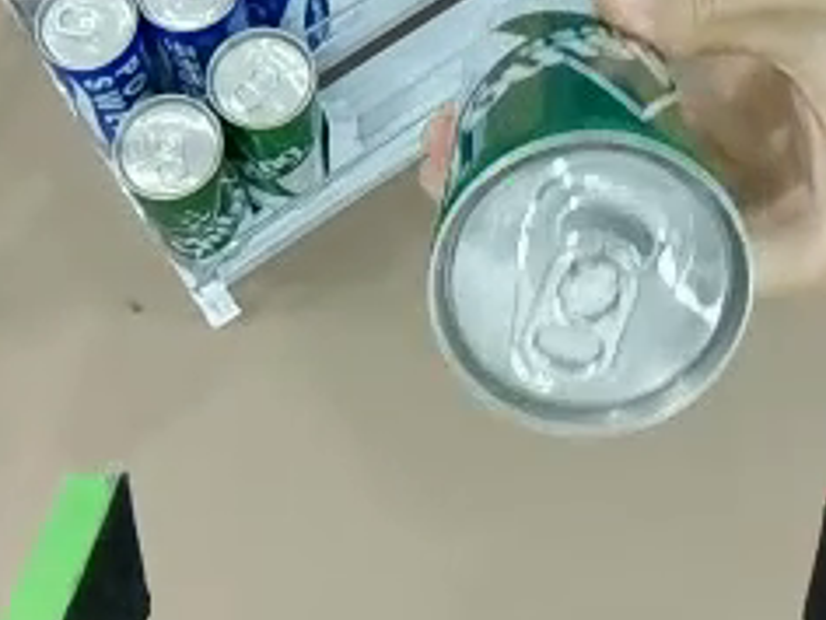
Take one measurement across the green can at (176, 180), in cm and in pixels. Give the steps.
Actual size ≈ 4.7 cm
Edges: (140, 207), (221, 147)
Size in pixels = sqrt((221 - 140)^2 + (207 - 147)^2) = 101 px
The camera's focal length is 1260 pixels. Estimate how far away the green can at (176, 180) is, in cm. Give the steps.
Depth = focal length * actual size / size in pixels = 1260 * 4.7 / 101 = 58.6 cm
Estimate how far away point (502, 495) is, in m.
0.662
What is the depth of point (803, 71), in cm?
32.3
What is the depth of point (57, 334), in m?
0.682
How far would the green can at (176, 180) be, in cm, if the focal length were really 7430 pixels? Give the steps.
Depth = focal length * actual size / size in pixels = 7430 * 4.7 / 101 = 345.8 cm
